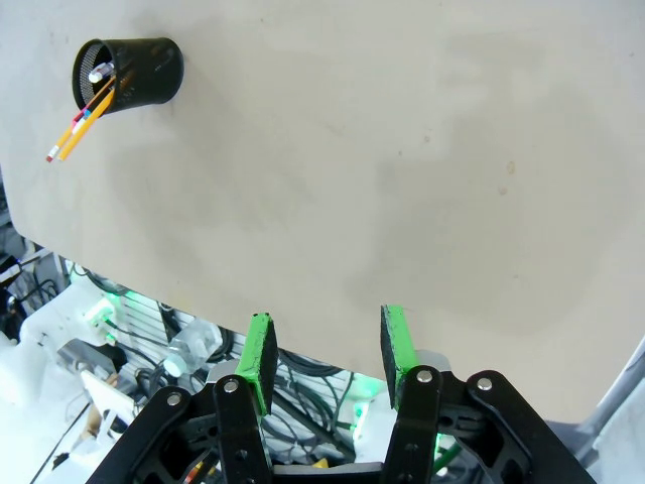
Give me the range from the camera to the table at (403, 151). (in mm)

314

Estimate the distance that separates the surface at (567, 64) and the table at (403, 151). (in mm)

172

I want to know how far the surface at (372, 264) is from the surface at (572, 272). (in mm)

208

